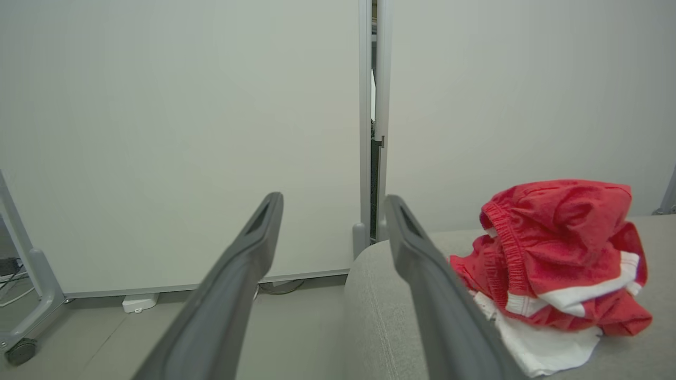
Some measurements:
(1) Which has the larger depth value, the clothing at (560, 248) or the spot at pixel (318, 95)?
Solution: spot at pixel (318, 95)
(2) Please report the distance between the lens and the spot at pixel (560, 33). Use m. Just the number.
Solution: 0.645
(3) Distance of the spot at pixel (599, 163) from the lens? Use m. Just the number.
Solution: 0.798
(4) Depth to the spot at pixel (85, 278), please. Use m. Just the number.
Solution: 0.766
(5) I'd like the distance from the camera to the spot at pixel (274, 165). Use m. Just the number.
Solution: 0.703
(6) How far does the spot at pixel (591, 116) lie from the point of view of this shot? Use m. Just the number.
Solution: 0.737
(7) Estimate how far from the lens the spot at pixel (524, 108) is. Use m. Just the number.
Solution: 0.711
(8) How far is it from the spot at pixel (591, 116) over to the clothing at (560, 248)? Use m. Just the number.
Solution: 0.793
